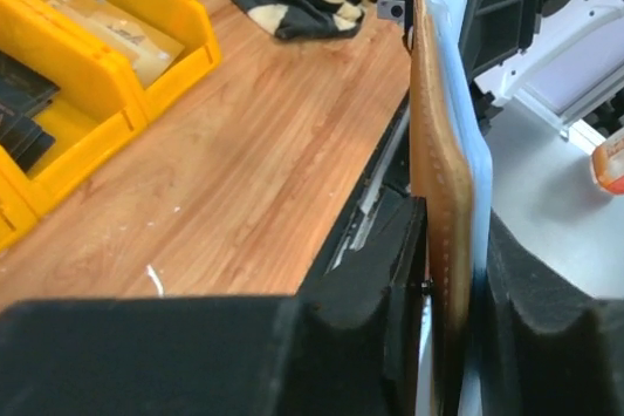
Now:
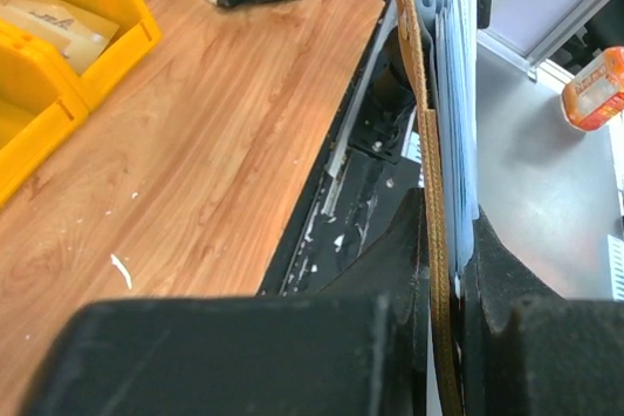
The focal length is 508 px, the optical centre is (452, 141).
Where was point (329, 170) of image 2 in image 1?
[362, 206]
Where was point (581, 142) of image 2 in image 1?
[608, 205]
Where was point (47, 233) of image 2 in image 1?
[92, 237]
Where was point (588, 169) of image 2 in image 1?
[612, 233]
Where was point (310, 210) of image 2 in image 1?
[339, 244]
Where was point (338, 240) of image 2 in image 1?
hidden
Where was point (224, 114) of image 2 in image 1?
[268, 140]
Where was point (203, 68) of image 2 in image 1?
[254, 94]
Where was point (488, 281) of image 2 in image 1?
on the gripper
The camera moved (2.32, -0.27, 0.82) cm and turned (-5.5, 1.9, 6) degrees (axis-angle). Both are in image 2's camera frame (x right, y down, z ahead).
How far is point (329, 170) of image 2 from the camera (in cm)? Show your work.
Match in image 1: (362, 206)
Lens distortion: small
Without the rotation = (362, 206) rotated by (5.5, -1.9, -6) degrees = (350, 167)
Parallax in x = 350 - 329 = 21 px
Pixels from centre = 350 - 452 = -102 px
Depth = (focal length * move right - pixels from centre * move ahead) / parallax = (508 * 2.32 - (-102) * 0.82) / 21 = (1178.56 - (-83.64)) / 21 = 1262.2 / 21 = 60.1 cm
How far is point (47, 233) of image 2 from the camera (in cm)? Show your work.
Match in image 1: (92, 237)
Lens distortion: too large to triangulate
Depth by eye ~ 40.7 cm
